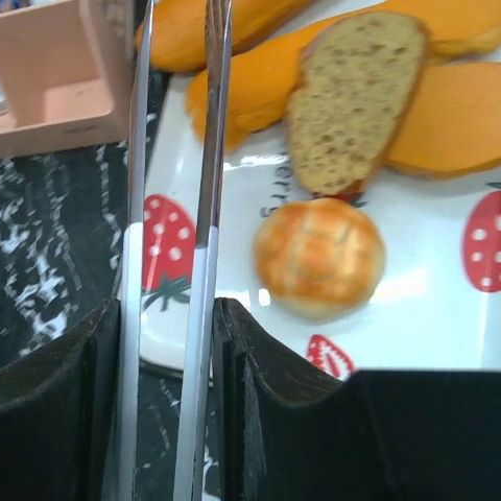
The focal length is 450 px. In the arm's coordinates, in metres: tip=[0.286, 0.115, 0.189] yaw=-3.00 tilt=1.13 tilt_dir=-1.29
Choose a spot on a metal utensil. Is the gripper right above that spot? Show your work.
Metal utensil: at (199, 334)
Where the gripper would land: (248, 335)
Gap right in the image ≈ 0.014 m, ignoring height (the point only appears left of the landing spot because of the viewpoint)
Gap up in the image ≈ -0.010 m
Image right, in the arm's axes = (cos(yaw), sin(yaw)) = (cos(-3.00), sin(-3.00)) = (-0.990, -0.141)
Image up, in the arm's axes = (-sin(yaw), cos(yaw)) = (0.141, -0.990)
Move = gap right × image right + gap up × image up = 0.014 × (-0.990, -0.141) + (-0.010) × (0.141, -0.990) = (-0.015, 0.008) m
Target = tip + move = (0.286, 0.115) + (-0.015, 0.008) = (0.271, 0.123) m
Distance to move = √((-0.015)² + 0.008²) = 0.017 m
Lined up (within 0.02 m)? 0.017 < 0.02, so yes
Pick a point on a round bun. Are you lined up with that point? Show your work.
Round bun: at (319, 247)
Where the gripper would land: (248, 335)
Gap right in the image ≈ 0.051 m
Gap up in the image ≈ 0.046 m
Image right, in the arm's axes = (cos(yaw), sin(yaw)) = (cos(-3.00), sin(-3.00)) = (-0.990, -0.141)
Image up, in the arm's axes = (-sin(yaw), cos(yaw)) = (0.141, -0.990)
Move = gap right × image right + gap up × image up = 0.051 × (-0.990, -0.141) + 0.046 × (0.141, -0.990) = (-0.044, -0.053) m
Target = tip + move = (0.286, 0.115) + (-0.044, -0.053) = (0.242, 0.062) m
Distance to move = √((-0.044)² + (-0.053)²) = 0.069 m
Lined up (within 0.02 m)? 0.069 ≥ 0.02, so no
